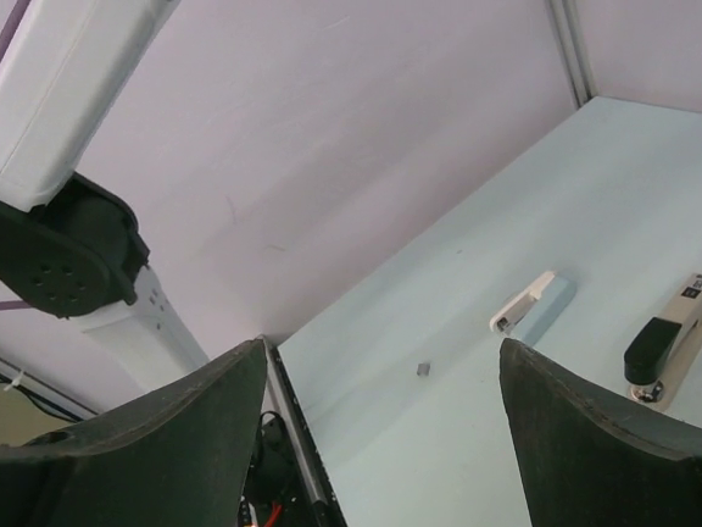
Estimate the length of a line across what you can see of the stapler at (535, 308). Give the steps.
Actual size ≈ 5.0 cm
Endpoints: (520, 294), (551, 324)
Apparent size = sqrt((551 - 520)^2 + (324 - 294)^2) = 43 px
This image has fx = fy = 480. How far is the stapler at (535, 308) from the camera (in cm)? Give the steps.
Depth = focal length * actual size / apparent size = 480 * 5.0 / 43 = 55.8 cm
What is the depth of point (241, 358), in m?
0.125
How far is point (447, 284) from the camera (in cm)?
68.9
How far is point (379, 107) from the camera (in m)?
0.740
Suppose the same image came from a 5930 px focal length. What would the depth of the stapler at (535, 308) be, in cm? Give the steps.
Depth = focal length * actual size / apparent size = 5930 * 5.0 / 43 = 689.5 cm
